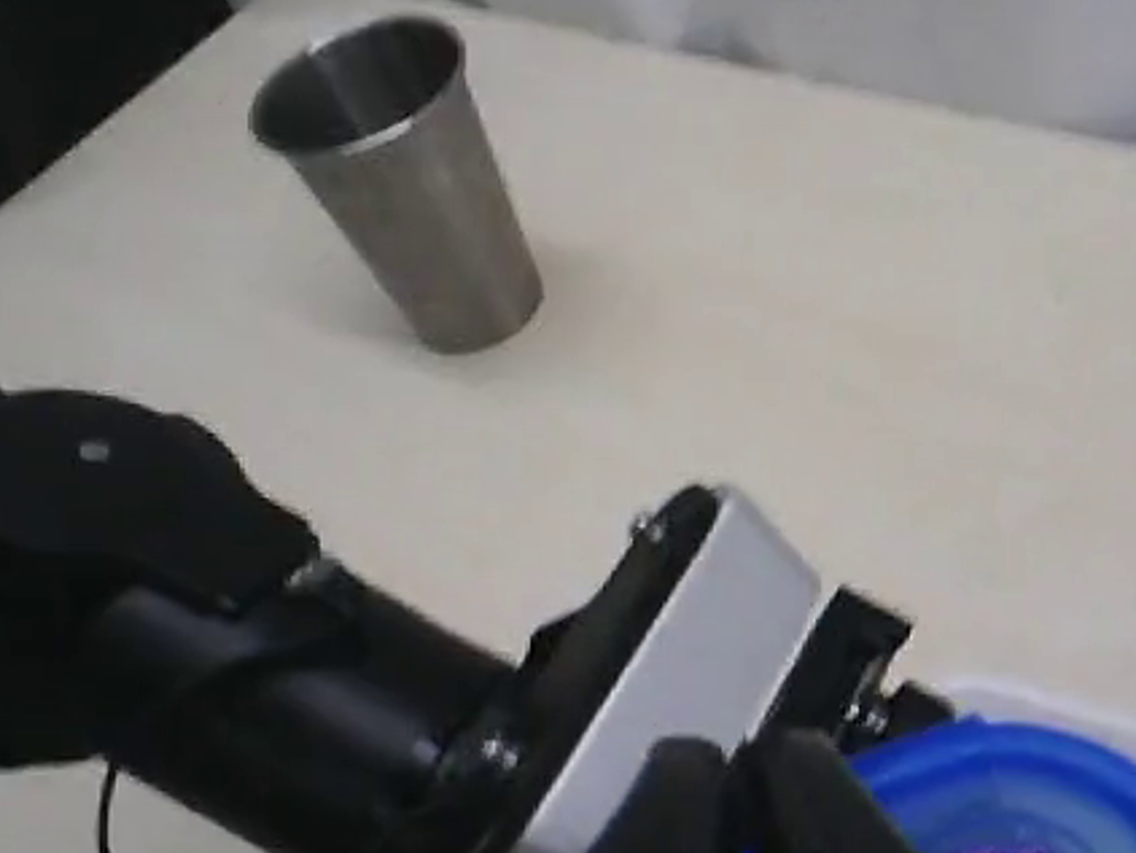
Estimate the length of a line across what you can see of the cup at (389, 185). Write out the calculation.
True size ≈ 13.5 cm
Endpoints: (340, 37), (445, 351)
Size in pixels = √((445 - 340)² + (351 - 37)²) = 331 px
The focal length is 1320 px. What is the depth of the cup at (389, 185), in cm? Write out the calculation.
Depth = focal length × true size / size in pixels = 1320 × 13.5 / 331 = 53.8 cm
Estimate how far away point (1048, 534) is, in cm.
46.4
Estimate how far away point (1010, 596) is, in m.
0.45
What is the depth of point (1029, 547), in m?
0.46
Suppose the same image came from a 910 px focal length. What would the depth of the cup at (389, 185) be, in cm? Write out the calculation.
Depth = focal length × true size / size in pixels = 910 × 13.5 / 331 = 37.1 cm
